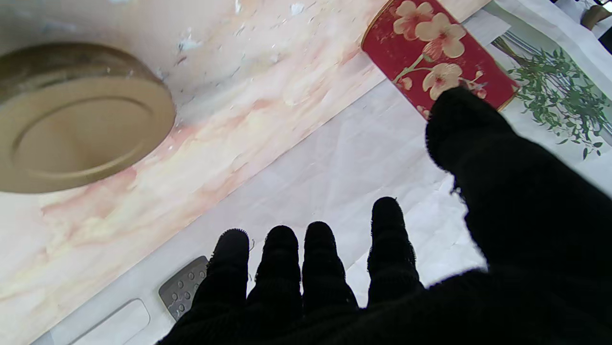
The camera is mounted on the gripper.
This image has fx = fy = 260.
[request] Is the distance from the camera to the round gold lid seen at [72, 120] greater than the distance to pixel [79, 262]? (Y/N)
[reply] N
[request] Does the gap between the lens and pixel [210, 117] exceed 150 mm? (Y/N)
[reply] Y
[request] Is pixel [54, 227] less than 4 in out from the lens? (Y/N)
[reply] N
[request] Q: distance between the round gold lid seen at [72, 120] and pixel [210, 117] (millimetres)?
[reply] 119
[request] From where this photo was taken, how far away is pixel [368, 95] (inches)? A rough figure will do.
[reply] 25
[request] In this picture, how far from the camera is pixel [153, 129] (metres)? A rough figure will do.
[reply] 0.16
